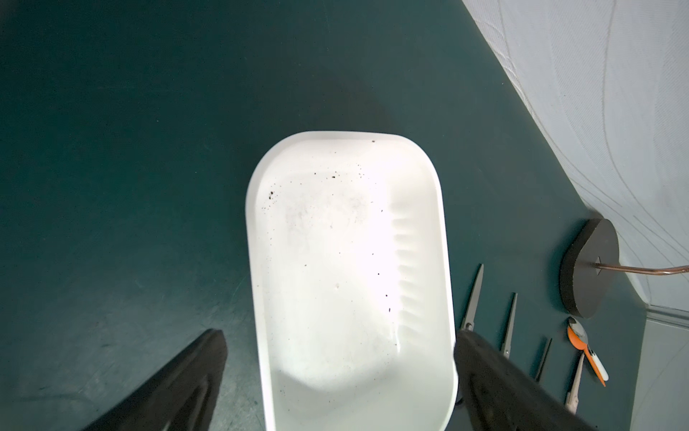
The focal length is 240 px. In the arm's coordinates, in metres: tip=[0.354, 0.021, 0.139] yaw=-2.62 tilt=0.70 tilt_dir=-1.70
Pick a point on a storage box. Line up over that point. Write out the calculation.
Storage box: at (250, 230)
Going straight down, the gripper lands at: (275, 282)
Error right in the image ≈ -0.027 m
Error up in the image ≈ 0.042 m
Image right, in the arm's axes = (cos(yaw), sin(yaw)) = (cos(-2.62), sin(-2.62)) = (-0.867, -0.498)
Image up, in the arm's axes = (-sin(yaw), cos(yaw)) = (0.498, -0.867)
Move = error right × image right + error up × image up = -0.027 × (-0.867, -0.498) + 0.042 × (0.498, -0.867) = (0.044, -0.023) m
Goal = tip + move = (0.354, 0.021) + (0.044, -0.023) = (0.398, -0.002) m
Distance to move = √(0.044² + (-0.023)²) = 0.050 m
Lined up already (within 0.02 m)? 0.050 ≥ 0.02, so no
